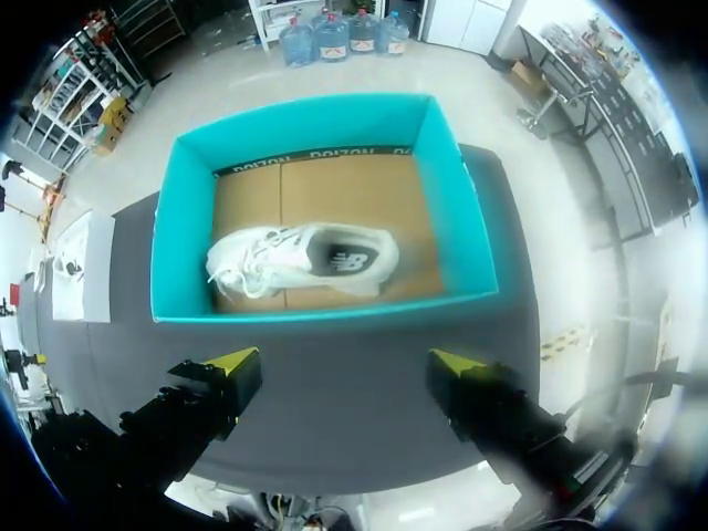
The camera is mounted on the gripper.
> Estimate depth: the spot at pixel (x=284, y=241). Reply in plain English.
Looks like 0.267 m.
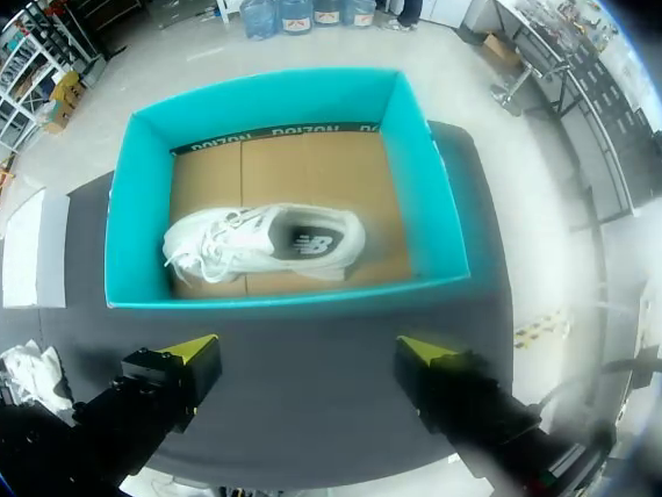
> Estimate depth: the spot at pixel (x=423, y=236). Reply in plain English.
Looks like 0.319 m.
